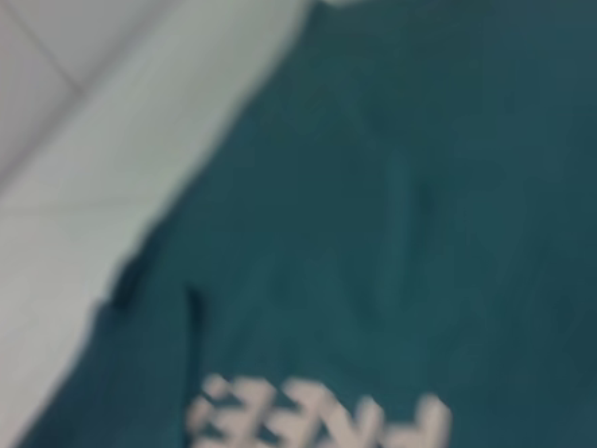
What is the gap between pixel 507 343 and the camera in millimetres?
396

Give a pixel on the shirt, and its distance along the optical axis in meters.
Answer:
(514, 226), 0.455 meters

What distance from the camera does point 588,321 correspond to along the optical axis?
0.380 metres

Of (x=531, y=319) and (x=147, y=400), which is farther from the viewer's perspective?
(x=147, y=400)

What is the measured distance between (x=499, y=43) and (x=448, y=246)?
214mm

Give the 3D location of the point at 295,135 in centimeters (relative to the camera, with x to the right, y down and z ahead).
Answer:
(-0.2, -7.4, 67.7)

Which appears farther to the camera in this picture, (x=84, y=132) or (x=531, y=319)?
(x=84, y=132)

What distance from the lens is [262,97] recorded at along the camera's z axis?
76.8 cm

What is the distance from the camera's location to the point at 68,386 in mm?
576

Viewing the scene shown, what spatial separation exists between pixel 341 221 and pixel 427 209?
0.066 m

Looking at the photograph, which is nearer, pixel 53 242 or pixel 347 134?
pixel 347 134

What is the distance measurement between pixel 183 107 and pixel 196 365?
1.337 ft

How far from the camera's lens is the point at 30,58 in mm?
1016

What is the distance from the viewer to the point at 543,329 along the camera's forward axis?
0.390 m

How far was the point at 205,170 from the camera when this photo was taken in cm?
71.7

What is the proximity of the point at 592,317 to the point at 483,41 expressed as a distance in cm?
30.9

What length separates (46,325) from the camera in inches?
26.36

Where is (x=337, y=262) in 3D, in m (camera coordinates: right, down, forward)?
(0.025, 0.024, 0.517)
